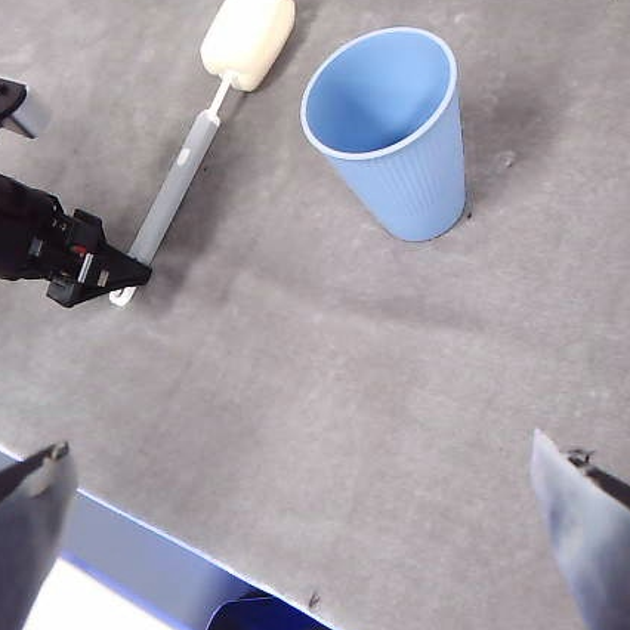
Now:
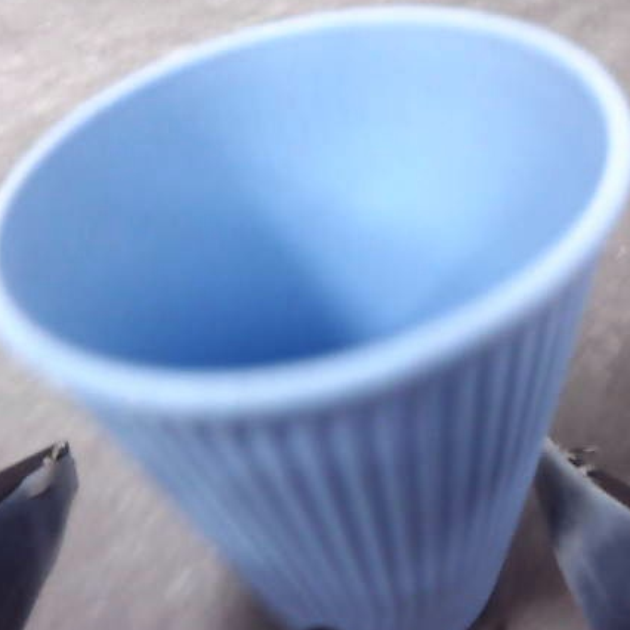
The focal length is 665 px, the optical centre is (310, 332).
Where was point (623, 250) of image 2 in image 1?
[495, 47]
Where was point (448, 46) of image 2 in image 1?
[404, 34]
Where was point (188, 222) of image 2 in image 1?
[338, 111]
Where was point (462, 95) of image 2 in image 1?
[411, 47]
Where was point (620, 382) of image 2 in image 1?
[499, 112]
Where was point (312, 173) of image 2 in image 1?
[369, 80]
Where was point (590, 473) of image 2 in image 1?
on the gripper
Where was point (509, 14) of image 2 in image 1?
out of view
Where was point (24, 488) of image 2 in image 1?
on the gripper
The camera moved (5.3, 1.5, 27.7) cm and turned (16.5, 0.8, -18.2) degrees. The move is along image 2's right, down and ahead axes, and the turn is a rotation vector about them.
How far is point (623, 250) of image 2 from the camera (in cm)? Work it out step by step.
Same point in image 1: (495, 47)
Lens distortion: small
With the camera's turn undone = (495, 47) rotated by (-16.5, -0.8, 18.2) degrees = (519, 316)
Disparity in x = 519 - 623 = -104 px
Pixels from centre = 519 - 310 = 209 px
Depth = (focal length * move right - pixels from centre * move ahead) / disparity = (665 * 5.3 - 209 * 27.7) / (-104) = (3524.5 - 5789.3) / (-104) = -2264.8 / (-104) = 21.8 cm
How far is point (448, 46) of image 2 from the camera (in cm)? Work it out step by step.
Same point in image 1: (404, 34)
Lens distortion: small
With the camera's turn undone = (404, 34) rotated by (-16.5, -0.8, 18.2) degrees = (441, 279)
Disparity in y = 279 - 46 = 233 px
Pixels from centre = 279 - 332 = -53 px
Depth = (focal length * move down - pixels from centre * move ahead) / disparity = (665 * 1.5 - (-53) * 27.7) / 233 = (997.5 - (-1468.1)) / 233 = 2465.6 / 233 = 10.6 cm
